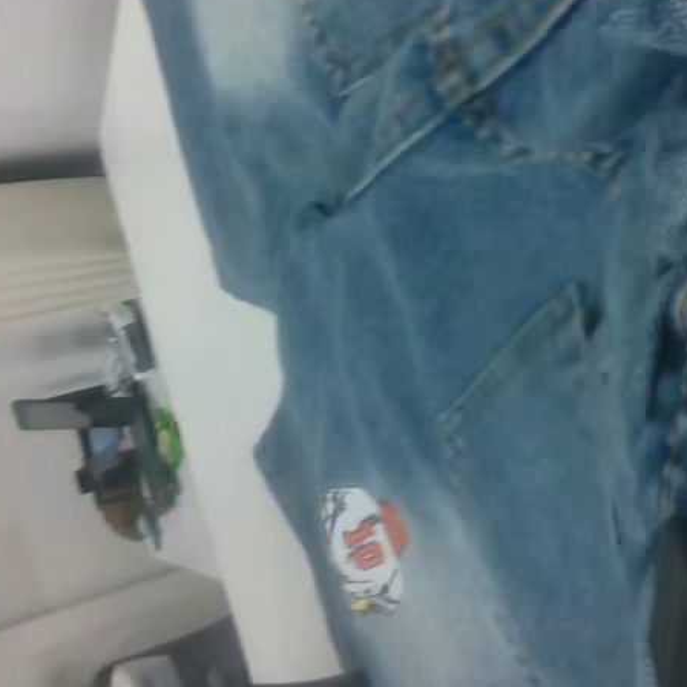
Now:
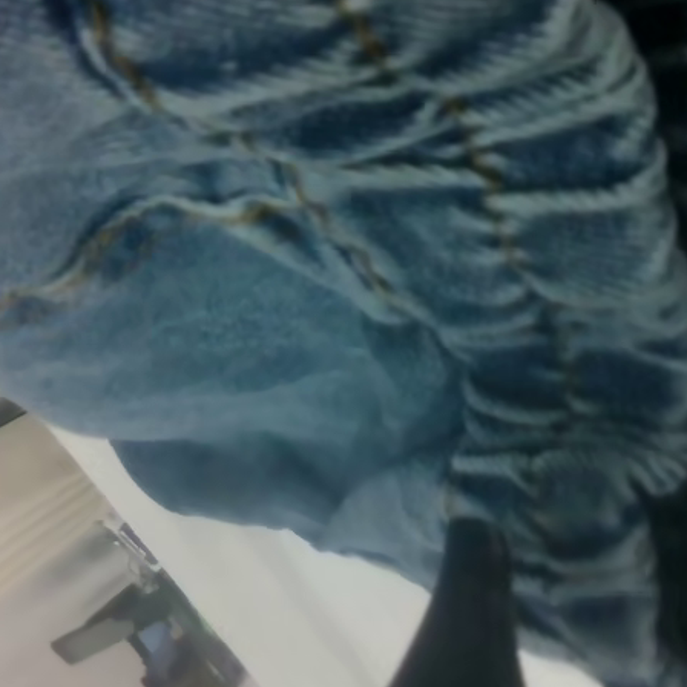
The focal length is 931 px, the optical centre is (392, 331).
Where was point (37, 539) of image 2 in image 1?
[57, 294]
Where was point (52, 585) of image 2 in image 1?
[35, 351]
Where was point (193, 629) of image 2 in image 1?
[146, 446]
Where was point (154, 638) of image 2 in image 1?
[102, 440]
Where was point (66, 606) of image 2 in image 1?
[38, 376]
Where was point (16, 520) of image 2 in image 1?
[46, 268]
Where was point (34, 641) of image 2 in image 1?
out of view
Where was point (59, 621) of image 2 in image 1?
[25, 387]
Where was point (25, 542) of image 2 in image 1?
[45, 291]
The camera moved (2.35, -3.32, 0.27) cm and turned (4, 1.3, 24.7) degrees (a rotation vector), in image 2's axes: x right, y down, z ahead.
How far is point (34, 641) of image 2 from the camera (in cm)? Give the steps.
Match in image 1: out of view, so can't triangulate
Estimated depth ~ 266.0 cm
